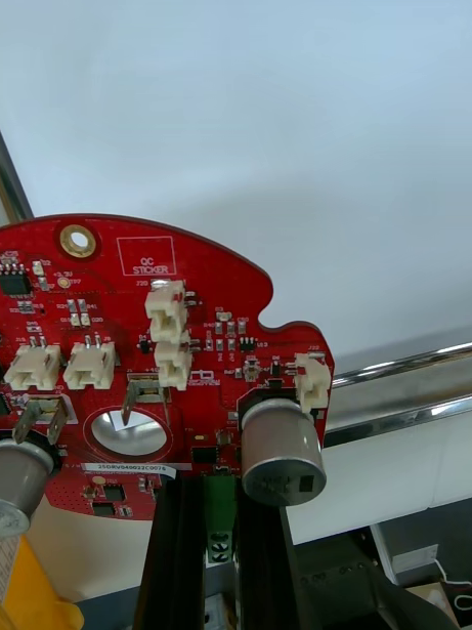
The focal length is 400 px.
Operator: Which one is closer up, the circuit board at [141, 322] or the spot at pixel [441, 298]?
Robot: The circuit board at [141, 322].
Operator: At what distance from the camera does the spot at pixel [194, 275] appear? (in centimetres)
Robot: 7.5 centimetres.
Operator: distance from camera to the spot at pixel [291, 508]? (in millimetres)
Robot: 281 millimetres.
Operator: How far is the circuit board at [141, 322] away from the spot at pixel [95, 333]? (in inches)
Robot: 0.4 inches.
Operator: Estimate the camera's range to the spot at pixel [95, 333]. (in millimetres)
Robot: 82 millimetres.
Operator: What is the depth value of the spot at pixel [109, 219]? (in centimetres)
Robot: 7.0 centimetres.
